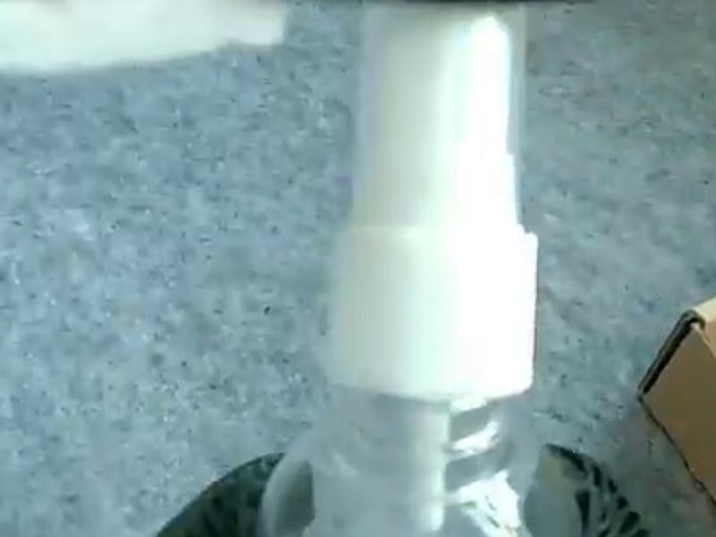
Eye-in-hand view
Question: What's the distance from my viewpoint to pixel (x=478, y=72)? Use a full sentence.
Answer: Pixel (x=478, y=72) has a depth from the camera of 9 centimeters.

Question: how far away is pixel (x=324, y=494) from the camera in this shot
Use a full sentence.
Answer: Pixel (x=324, y=494) has a depth from the camera of 10 centimeters.

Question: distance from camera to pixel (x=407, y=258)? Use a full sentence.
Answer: The distance between the lens and pixel (x=407, y=258) is 9 centimeters.

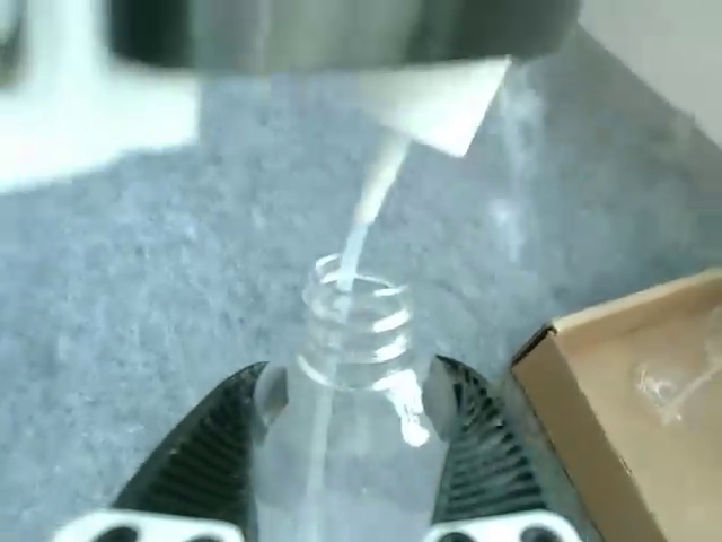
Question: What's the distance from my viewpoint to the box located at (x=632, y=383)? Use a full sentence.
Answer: The box located at (x=632, y=383) has a depth from the camera of 26 centimeters.

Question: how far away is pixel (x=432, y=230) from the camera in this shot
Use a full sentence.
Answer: Pixel (x=432, y=230) has a depth from the camera of 29 centimeters.

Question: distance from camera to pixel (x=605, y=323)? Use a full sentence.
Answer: The distance between the lens and pixel (x=605, y=323) is 24 centimeters.

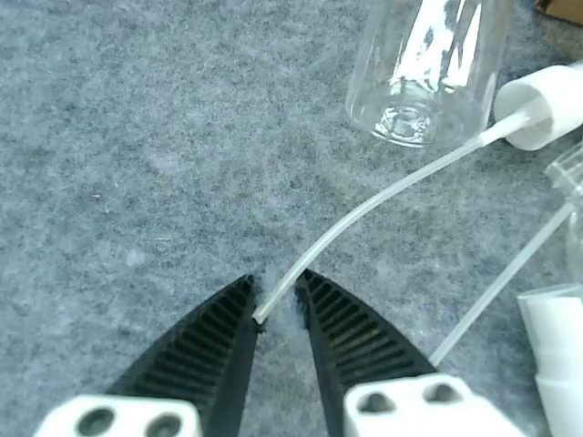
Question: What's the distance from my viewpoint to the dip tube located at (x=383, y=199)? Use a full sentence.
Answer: The dip tube located at (x=383, y=199) has a depth from the camera of 14 centimeters.

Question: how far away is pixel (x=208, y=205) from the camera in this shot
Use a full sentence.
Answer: Pixel (x=208, y=205) has a depth from the camera of 14 centimeters.

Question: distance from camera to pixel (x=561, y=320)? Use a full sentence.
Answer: The distance between the lens and pixel (x=561, y=320) is 12 centimeters.

